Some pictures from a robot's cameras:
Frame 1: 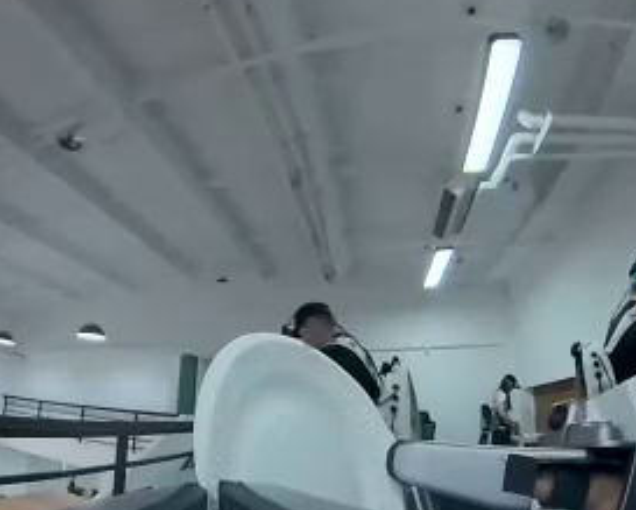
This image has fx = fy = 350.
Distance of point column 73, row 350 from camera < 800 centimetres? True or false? True
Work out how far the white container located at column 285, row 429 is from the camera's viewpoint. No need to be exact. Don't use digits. Seventeen centimetres
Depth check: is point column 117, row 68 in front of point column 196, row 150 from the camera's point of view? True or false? True
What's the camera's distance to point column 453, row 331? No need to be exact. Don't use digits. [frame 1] Five hundred sixty-six centimetres
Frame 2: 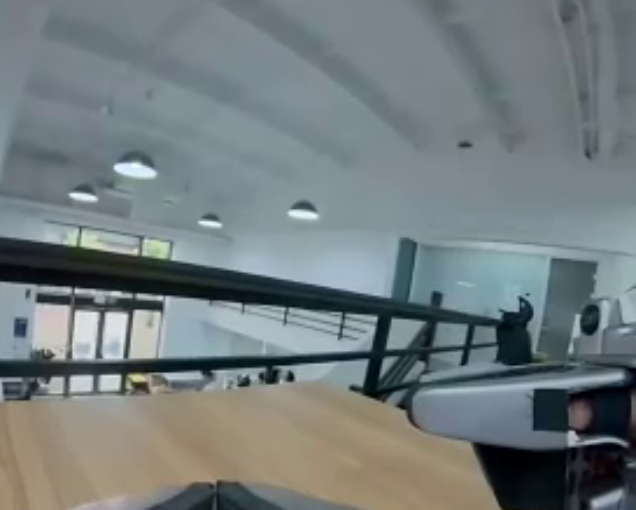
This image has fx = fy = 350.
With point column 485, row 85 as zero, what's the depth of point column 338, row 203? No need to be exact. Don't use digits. Two hundred sixty-two centimetres
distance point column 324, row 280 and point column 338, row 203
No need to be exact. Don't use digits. One hundred forty-three centimetres
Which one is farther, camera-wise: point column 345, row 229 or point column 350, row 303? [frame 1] Point column 350, row 303
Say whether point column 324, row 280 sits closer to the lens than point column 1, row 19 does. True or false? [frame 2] False
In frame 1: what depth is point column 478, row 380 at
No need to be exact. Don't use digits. Five hundred thirty-two centimetres
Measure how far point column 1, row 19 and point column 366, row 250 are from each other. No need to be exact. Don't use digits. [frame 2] Five hundred eighty-nine centimetres
